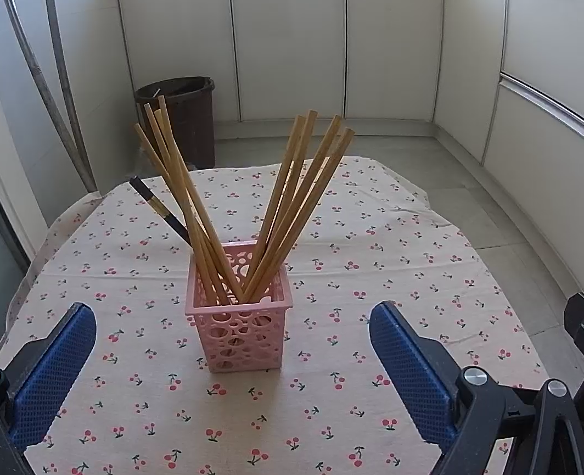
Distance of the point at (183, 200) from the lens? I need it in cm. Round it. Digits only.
25

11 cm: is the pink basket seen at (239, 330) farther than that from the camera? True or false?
True

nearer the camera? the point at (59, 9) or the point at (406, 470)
point at (406, 470)

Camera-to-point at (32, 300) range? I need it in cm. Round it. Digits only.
33

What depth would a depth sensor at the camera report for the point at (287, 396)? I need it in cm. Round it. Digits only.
28

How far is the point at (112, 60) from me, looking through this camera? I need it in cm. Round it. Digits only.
87

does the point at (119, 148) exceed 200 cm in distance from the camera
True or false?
False

